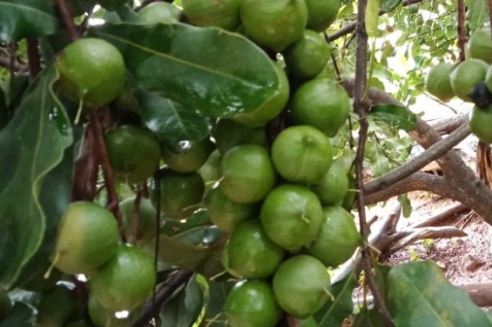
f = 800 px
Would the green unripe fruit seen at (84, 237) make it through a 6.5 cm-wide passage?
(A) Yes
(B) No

A

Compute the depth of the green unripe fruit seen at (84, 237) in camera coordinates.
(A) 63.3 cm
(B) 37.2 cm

B

